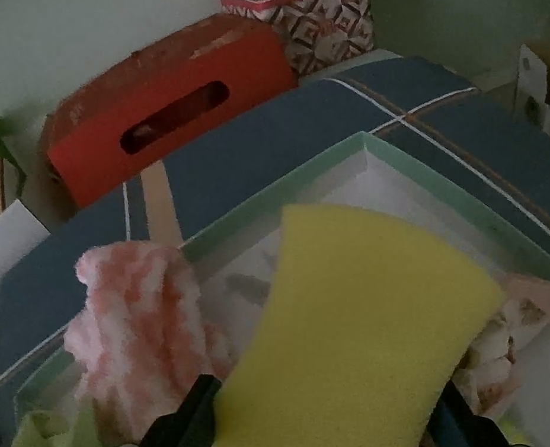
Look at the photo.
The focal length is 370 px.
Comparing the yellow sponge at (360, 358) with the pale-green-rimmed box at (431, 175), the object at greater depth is the pale-green-rimmed box.
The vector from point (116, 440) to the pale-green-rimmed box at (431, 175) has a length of 8.1 inches.
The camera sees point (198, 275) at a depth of 8.6 inches.
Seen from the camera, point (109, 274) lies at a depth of 6.0 inches.
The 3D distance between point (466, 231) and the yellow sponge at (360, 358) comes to 4.7 inches.
